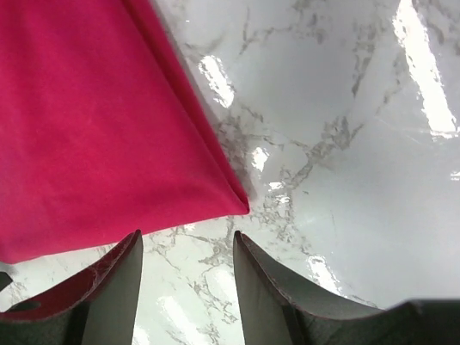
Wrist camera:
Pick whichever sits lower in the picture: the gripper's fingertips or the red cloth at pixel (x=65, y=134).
the gripper's fingertips
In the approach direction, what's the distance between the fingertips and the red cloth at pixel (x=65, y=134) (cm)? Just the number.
6.2
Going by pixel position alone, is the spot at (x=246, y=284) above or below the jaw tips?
below
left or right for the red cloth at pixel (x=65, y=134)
left
